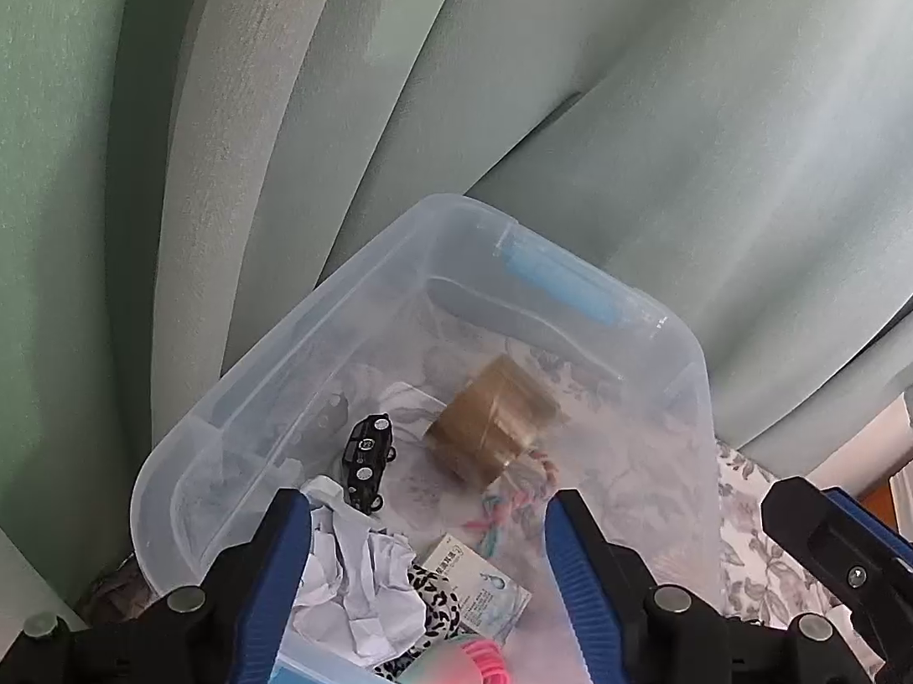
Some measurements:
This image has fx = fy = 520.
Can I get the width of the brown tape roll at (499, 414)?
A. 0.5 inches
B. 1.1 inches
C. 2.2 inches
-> C
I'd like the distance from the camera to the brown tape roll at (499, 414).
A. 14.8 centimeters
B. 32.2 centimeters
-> B
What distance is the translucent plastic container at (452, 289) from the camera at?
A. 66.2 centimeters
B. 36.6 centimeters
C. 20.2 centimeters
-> B
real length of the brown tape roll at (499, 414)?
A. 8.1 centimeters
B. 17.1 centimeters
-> A
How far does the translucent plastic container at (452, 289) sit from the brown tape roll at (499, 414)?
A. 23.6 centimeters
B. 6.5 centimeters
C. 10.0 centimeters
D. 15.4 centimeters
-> C
